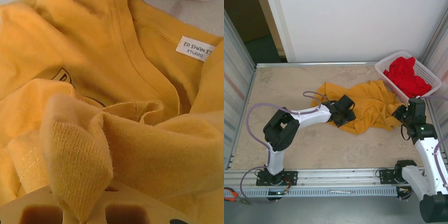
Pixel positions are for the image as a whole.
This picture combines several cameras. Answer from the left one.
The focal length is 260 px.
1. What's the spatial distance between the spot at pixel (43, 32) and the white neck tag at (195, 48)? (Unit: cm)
17.6 centimetres.
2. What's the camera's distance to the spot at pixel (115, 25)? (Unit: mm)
291 millimetres.
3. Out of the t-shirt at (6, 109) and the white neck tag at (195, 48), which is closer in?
The white neck tag.
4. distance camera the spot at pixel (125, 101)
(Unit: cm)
27.9 centimetres.
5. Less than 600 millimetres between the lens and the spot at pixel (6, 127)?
Yes.
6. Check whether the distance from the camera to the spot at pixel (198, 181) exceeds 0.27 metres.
No.
